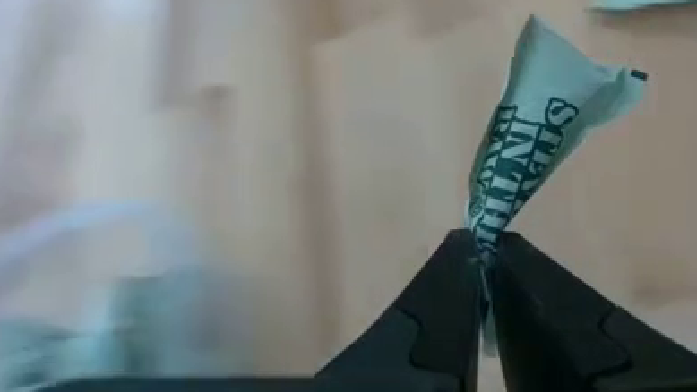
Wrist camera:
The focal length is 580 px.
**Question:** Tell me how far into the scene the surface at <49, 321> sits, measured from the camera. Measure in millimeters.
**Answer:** 253 millimeters

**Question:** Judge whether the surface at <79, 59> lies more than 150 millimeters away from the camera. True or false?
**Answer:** True

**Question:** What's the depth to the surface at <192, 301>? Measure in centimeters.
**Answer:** 22 centimeters

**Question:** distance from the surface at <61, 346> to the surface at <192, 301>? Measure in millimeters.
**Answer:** 41 millimeters

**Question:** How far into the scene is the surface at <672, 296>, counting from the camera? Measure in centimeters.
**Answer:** 15 centimeters

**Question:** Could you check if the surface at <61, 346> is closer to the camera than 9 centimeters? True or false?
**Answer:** False

